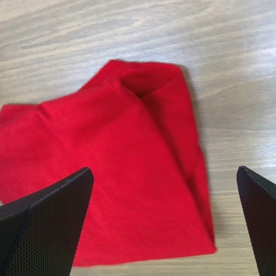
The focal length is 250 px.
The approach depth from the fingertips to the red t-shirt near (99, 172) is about 0.061 m.
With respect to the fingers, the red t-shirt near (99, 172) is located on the left.
